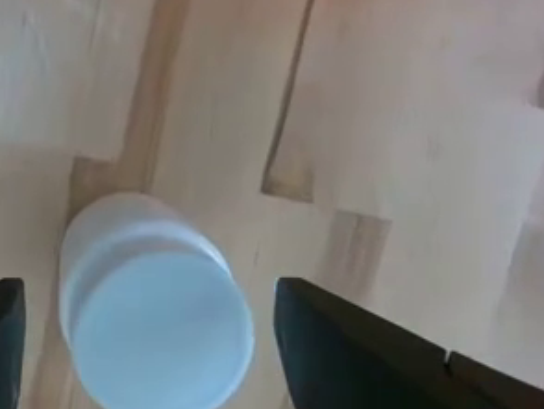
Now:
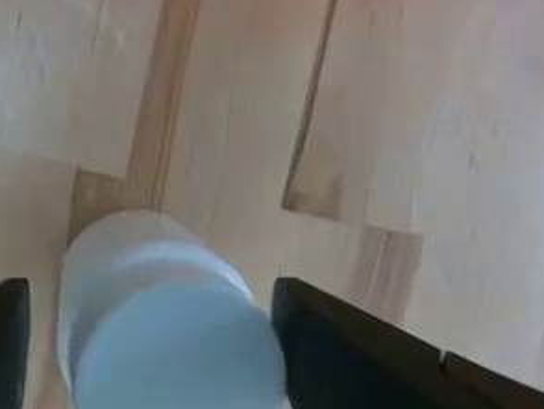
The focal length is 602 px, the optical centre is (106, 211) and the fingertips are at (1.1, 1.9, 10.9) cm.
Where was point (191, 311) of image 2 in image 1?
[172, 279]
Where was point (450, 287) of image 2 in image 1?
[414, 268]
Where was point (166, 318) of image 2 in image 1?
[151, 285]
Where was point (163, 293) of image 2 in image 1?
[151, 265]
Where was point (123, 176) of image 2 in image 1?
[115, 162]
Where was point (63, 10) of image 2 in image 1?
[64, 11]
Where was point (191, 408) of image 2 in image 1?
[173, 358]
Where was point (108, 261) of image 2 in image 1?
[103, 238]
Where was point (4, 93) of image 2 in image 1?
[10, 86]
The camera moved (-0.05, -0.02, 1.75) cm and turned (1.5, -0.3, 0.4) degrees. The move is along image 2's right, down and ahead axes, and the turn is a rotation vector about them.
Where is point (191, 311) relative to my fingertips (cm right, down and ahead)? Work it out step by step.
Same point in image 1: (172, 279)
Lens distortion: small
Without the rotation = (172, 279) rotated by (-1.5, 0.3, -0.4) degrees = (176, 295)
Disparity in y = 295 - 311 = -16 px
Pixels from centre = 295 - 211 = 84 px
Depth = (focal length × move down - pixels from centre × move ahead) / disparity = (602 × (-0.02) - 84 × 1.75) / (-16) = (-12.04 - 147) / (-16) = -159.04 / (-16) = 9.9 cm
Right of the camera = (x - centre x) × depth / focal length = (191 - 106) × 9.9 / 602 = 1.4 cm
Down from the camera = (y - centre y) × depth / focal length = (311 - 211) × 9.9 / 602 = 1.6 cm
Offset = (right, down, depth) - fingertips = (1.4, 1.6, 9.9) - (1.1, 1.9, 10.9) = (0.3, -0.3, -1.0) cm
Between the fingers? yes
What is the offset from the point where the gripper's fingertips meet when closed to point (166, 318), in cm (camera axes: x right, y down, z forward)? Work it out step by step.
Same point in image 1: (151, 285)
Lens distortion: small
Without the rotation = (151, 285) rotated by (-1.5, 0.3, -0.4) degrees = (155, 301)
Disparity in y = 301 - 318 = -17 px
Pixels from centre = 301 - 211 = 90 px
Depth = (focal length × move down - pixels from centre × move ahead) / disparity = (602 × (-0.02) - 90 × 1.75) / (-17) = (-12.04 - 157.5) / (-17) = -169.54 / (-17) = 10.0 cm
Right of the camera = (x - centre x) × depth / focal length = (166 - 106) × 10.0 / 602 = 1.0 cm
Down from the camera = (y - centre y) × depth / focal length = (318 - 211) × 10.0 / 602 = 1.8 cm
Offset = (right, down, depth) - fingertips = (1.0, 1.8, 10.0) - (1.1, 1.9, 10.9) = (-0.1, -0.1, -0.9) cm
Between the fingers? yes
